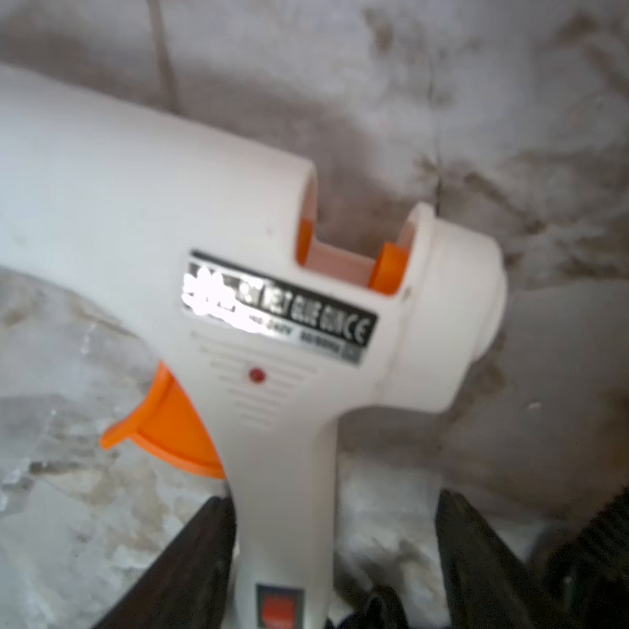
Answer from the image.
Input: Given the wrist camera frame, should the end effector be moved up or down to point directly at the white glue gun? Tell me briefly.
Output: That's a move up.
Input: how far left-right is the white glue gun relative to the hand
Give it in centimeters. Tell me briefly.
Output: 3.9 cm left, roughly.
